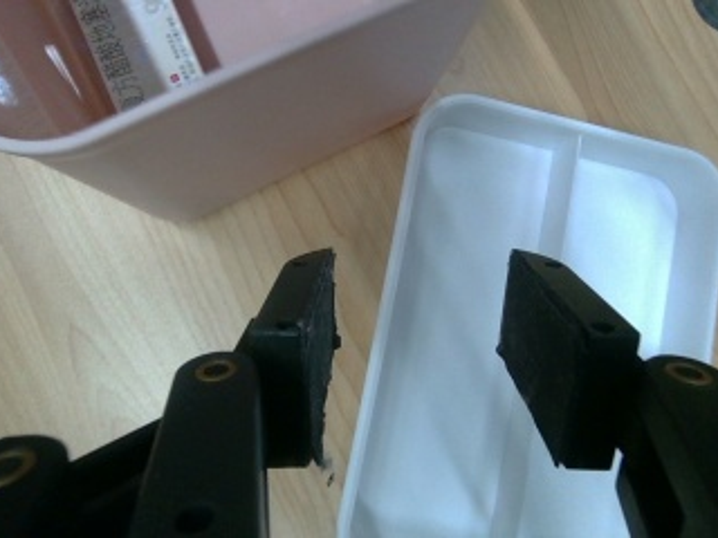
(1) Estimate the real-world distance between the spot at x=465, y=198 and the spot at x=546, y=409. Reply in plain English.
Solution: Between the spot at x=465, y=198 and the spot at x=546, y=409, the distance is 17.4 cm.
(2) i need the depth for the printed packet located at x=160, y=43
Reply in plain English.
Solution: The printed packet located at x=160, y=43 is at a depth of 20.8 cm.
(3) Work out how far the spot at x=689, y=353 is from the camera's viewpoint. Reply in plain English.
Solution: From the lens, the spot at x=689, y=353 is about 24.0 cm away.
